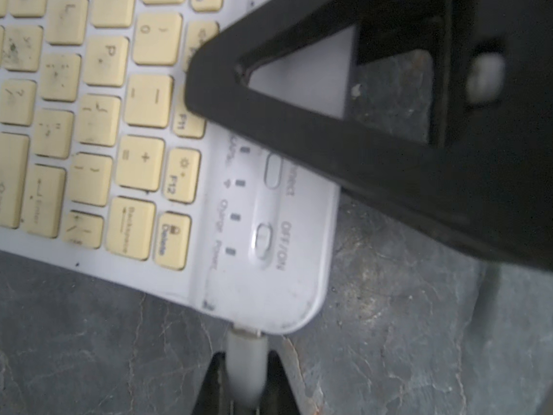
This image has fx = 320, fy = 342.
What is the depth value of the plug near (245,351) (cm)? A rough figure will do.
8 cm

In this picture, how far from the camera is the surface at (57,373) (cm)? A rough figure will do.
14 cm

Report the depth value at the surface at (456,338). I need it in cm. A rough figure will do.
17 cm

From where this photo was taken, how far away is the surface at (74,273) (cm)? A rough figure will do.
14 cm

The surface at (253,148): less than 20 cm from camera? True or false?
true

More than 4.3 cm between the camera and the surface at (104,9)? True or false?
true

